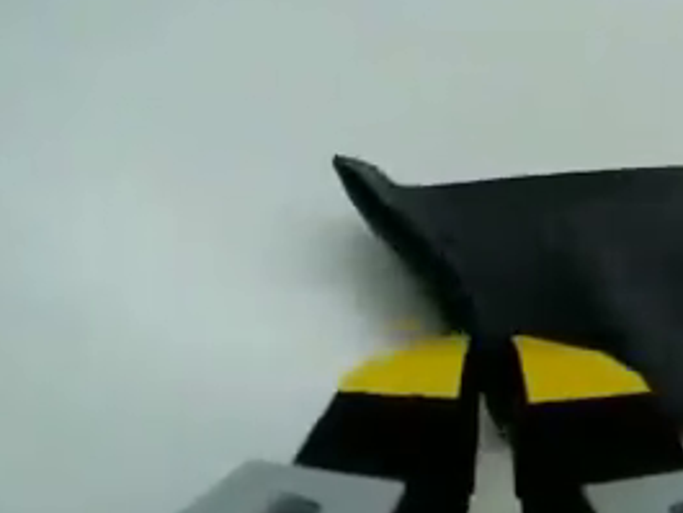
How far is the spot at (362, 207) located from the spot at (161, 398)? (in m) The distance from the spot at (362, 207) to the spot at (161, 398) is 0.087 meters.
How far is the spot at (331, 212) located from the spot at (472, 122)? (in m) The distance from the spot at (331, 212) to the spot at (472, 122) is 0.070 meters.
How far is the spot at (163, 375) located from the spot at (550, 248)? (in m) The distance from the spot at (163, 375) to the spot at (550, 248) is 0.127 meters.
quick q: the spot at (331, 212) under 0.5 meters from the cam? yep
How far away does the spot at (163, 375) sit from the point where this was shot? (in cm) Seen from the camera, the spot at (163, 375) lies at a depth of 16.3 centimeters.
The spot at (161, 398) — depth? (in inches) Along the camera's viewing axis, the spot at (161, 398) is 6.2 inches out.
